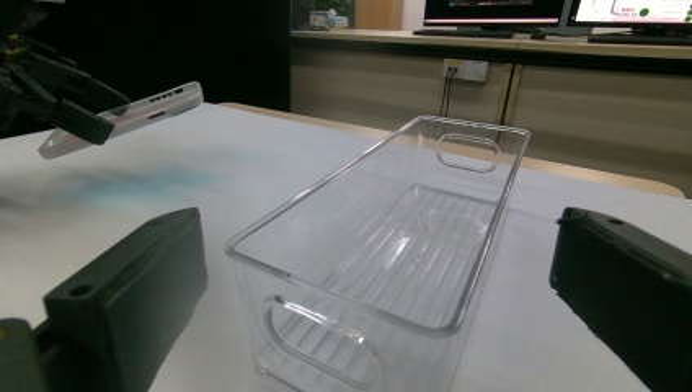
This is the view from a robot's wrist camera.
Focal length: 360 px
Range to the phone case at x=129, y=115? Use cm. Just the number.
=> 35.0
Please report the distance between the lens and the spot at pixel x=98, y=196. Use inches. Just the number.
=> 13.7
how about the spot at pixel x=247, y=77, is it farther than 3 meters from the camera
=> no
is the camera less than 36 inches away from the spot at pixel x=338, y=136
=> yes
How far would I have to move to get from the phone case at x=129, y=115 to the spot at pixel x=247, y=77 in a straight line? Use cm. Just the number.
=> 103.4
